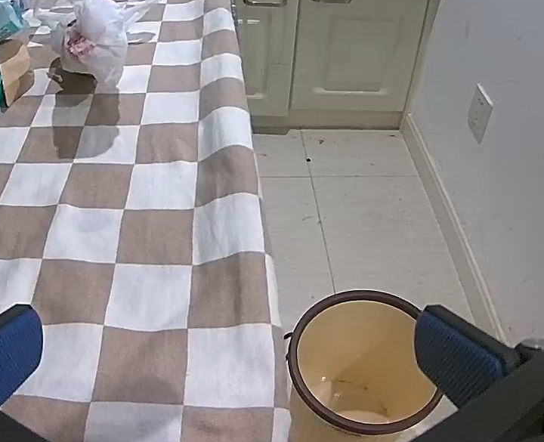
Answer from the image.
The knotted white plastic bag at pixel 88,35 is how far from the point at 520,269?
Approximately 38 inches.
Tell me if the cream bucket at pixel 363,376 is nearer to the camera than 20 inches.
No.
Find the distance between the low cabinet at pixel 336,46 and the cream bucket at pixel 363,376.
Approximately 34 inches.
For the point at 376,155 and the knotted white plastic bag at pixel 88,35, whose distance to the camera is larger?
The point at 376,155.
